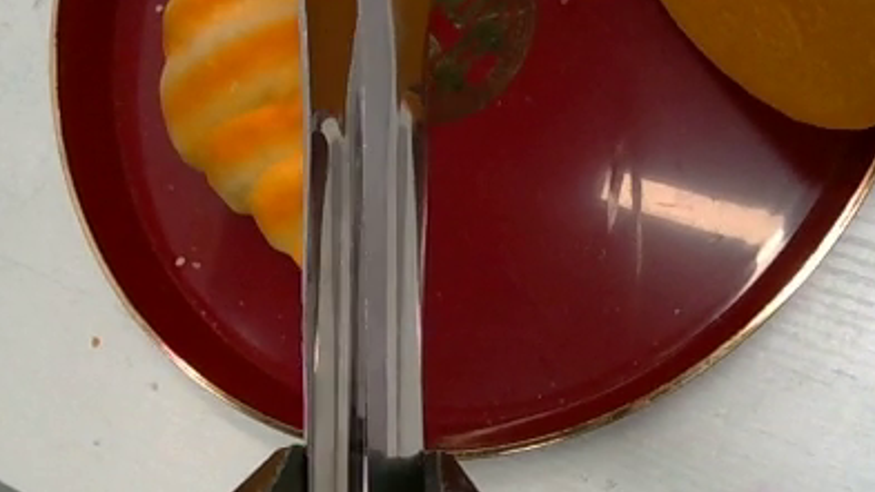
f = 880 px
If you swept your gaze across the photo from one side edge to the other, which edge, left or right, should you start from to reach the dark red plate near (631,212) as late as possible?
left

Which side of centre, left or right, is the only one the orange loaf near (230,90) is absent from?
right

